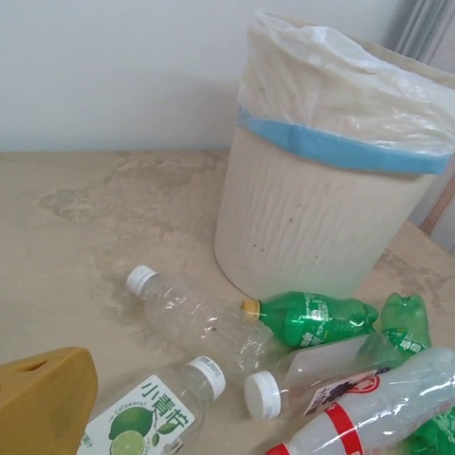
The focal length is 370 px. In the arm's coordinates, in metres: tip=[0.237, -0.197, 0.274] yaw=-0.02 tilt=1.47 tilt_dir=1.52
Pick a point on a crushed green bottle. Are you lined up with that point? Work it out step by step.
Crushed green bottle: pixel (452, 433)
Spot straight below the gripper: below the picture
Error right in the picture ≈ 0.242 m
Error up in the picture ≈ 0.130 m
Picture right, in the arm's axes = (cos(yaw), sin(yaw)) = (cos(-0.02), sin(-0.02)) = (1.000, -0.020)
Picture up, in the arm's axes = (-sin(yaw), cos(yaw)) = (0.020, 1.000)
Move = error right × picture right + error up × picture up = 0.242 × (1.000, -0.020) + 0.130 × (0.020, 1.000) = (0.245, 0.125) m
Goal = tip + move = (0.237, -0.197) + (0.245, 0.125) = (0.482, -0.072) m
Length of the move = √(0.245² + 0.125²) = 0.275 m
Lined up (within 0.02 m)? 0.275 ≥ 0.02, so no
